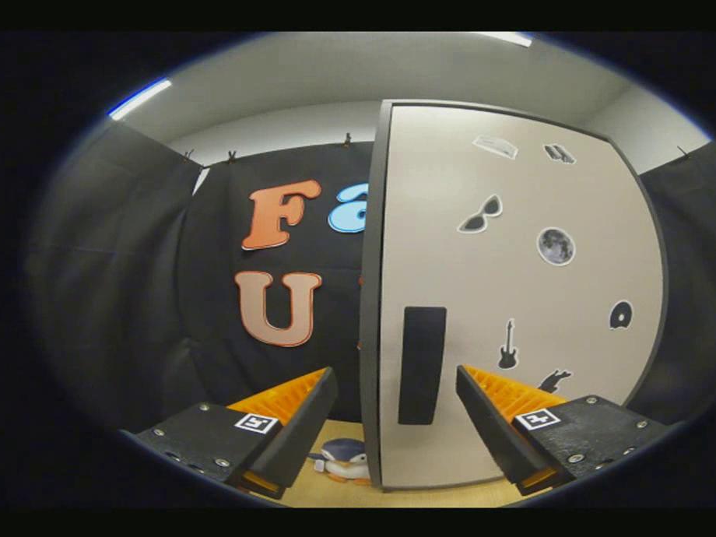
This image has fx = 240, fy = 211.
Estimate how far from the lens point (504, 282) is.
~190 mm

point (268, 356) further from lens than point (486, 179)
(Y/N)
Y

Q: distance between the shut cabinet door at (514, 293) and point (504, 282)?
~17 mm

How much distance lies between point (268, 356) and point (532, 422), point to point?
~866 mm

